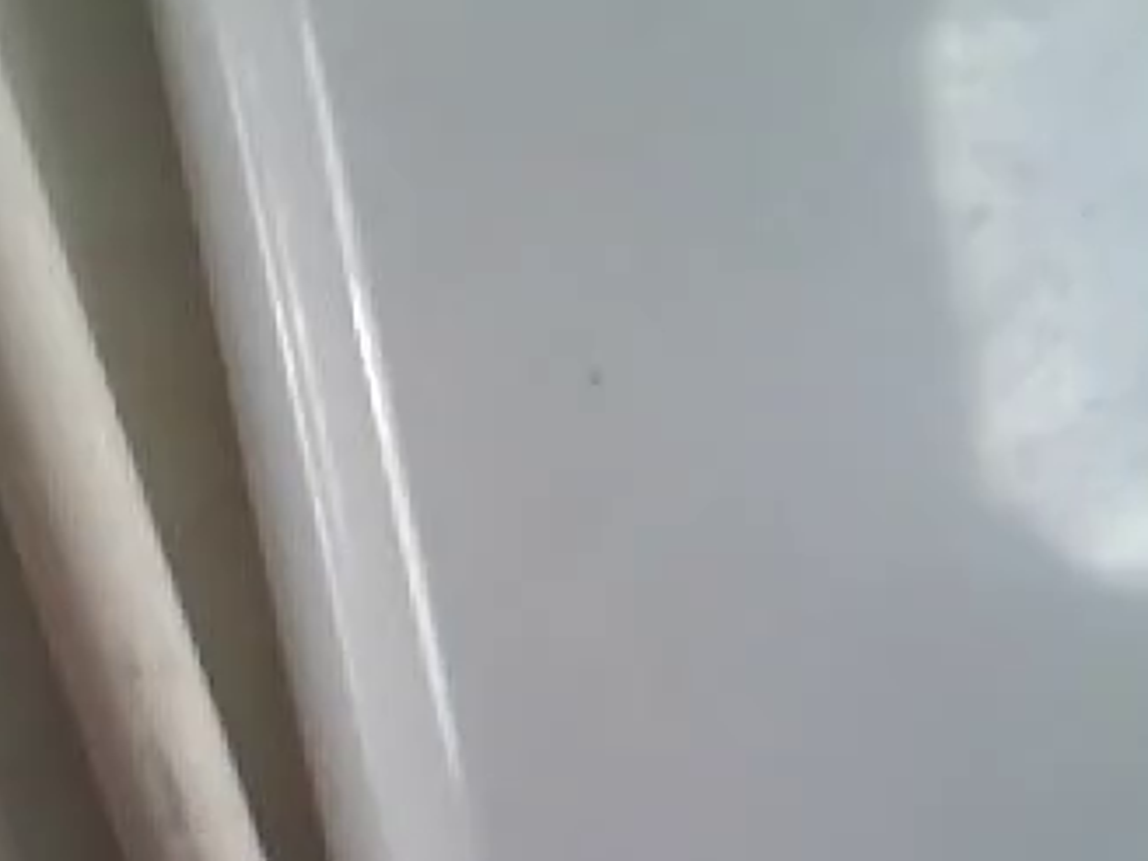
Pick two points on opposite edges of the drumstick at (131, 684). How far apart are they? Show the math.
Actual span ~ 1.3 cm
Edges: (71, 705), (197, 663)
Span in pixels = sqrt((197 - 71)**2 + (705 - 663)**2) = 133 px
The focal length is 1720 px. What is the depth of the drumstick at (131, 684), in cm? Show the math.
Distance = focal length * actual span / span in pixels = 1720 * 1.3 / 133 = 16.8 cm
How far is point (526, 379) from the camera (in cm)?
19.1
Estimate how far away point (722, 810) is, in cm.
20.1
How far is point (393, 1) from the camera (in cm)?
18.4
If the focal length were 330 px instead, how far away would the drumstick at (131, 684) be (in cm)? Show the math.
Distance = focal length * actual span / span in pixels = 330 * 1.3 / 133 = 3.2 cm
